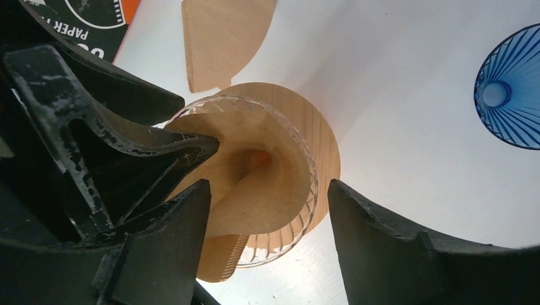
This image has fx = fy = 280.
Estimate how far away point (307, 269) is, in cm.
34.8
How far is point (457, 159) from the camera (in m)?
0.296
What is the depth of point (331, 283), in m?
0.343
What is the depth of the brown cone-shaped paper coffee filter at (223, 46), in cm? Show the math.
Real span ≈ 9.7 cm
Opposite edges: (184, 46), (260, 46)
Span in the image = 260 − 184 = 76 px
Depth = focal length × real span ÷ span in the image = 280 × 9.7 ÷ 76 = 35.7 cm
